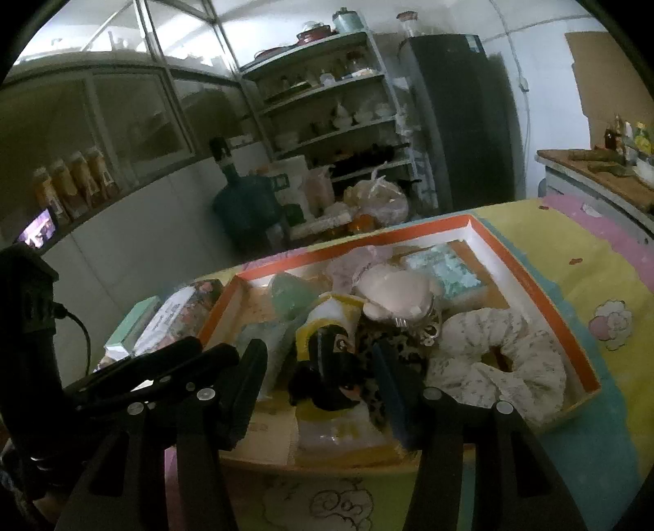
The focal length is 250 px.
Operator: In terms of distance from the camera, by what margin does the point at (432, 204) exceed the teal packet at (446, 266)? Give it in inches. Just the number.
Robot: 70.1
Operator: Along the viewing direction, how far away is the white floral scrunchie at (497, 360)? Give it in inches. Just the number.
Robot: 5.0
Operator: Could you estimate how far the pink pouch at (395, 296) is from the camera? Give it in inches. Just the number.
Robot: 6.3
Operator: Could you check if the point at (178, 157) is closer to the camera than 50 inches?
Robot: Yes.
Operator: how much further back is the point at (511, 145) compared to the point at (439, 225)
Give it in inches. Just the number.
Robot: 40.0
Operator: Which is closest to the camera between the point at (432, 345) and the point at (420, 75)?
Robot: point at (432, 345)
Operator: For this image, determine the depth of the point at (520, 398). Give it in inches. Just the number.
Robot: 3.2
